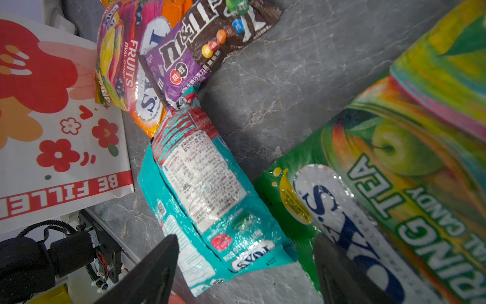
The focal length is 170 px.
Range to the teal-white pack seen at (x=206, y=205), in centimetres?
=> About 11.9 cm
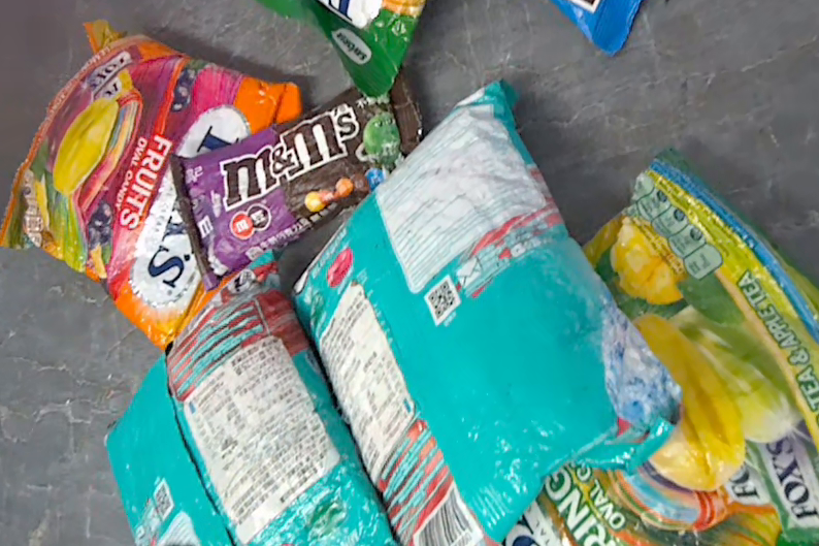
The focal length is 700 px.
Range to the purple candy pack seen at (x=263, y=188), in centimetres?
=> About 31.2 cm
